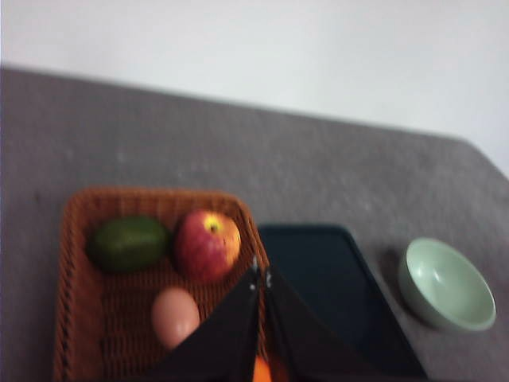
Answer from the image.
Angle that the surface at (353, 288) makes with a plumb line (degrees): 89 deg
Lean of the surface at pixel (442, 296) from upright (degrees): 89 deg
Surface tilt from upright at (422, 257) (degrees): 42 deg
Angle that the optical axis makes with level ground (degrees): 39 deg
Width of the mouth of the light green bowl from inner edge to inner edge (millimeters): 134 mm
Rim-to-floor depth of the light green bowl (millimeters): 43 mm
